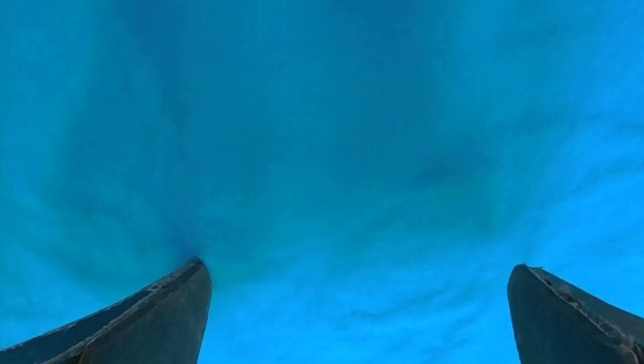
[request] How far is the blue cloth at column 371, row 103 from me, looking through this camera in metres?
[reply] 0.131
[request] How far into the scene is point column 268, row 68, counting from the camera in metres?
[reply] 0.125
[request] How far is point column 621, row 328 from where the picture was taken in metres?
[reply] 0.085
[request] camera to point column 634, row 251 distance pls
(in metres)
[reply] 0.164
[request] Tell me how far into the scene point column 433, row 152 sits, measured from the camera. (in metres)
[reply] 0.140
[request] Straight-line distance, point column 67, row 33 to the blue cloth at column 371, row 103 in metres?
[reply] 0.070
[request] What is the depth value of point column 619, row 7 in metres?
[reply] 0.124
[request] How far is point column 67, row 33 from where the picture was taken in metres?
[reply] 0.118
